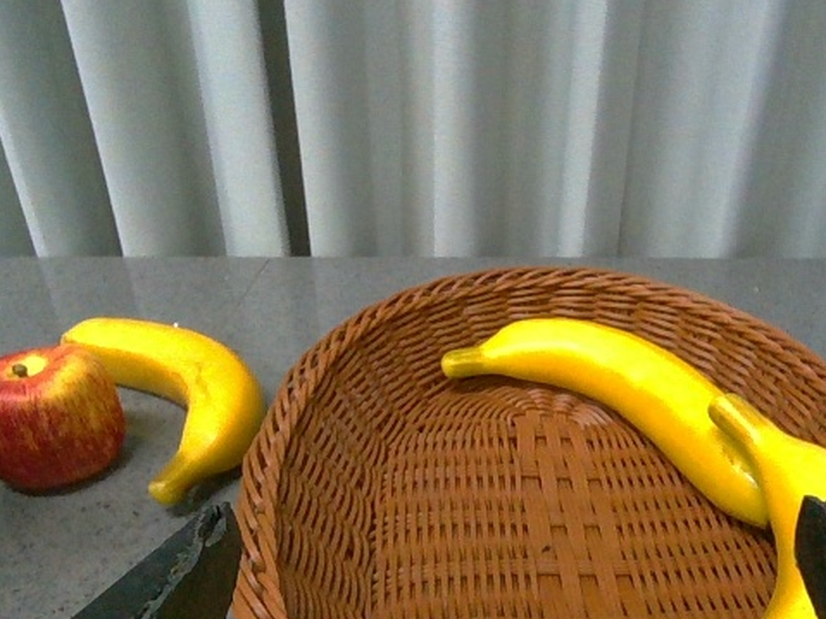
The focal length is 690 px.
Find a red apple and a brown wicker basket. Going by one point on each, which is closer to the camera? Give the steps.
Red apple: pixel (43, 419), depth ≈ 32.1 cm
Brown wicker basket: pixel (483, 575), depth ≈ 28.3 cm
Depths: 28.3 < 32.1
Closer to the camera: brown wicker basket
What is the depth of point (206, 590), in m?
0.088
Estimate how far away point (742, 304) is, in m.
0.540
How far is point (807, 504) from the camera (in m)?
0.098
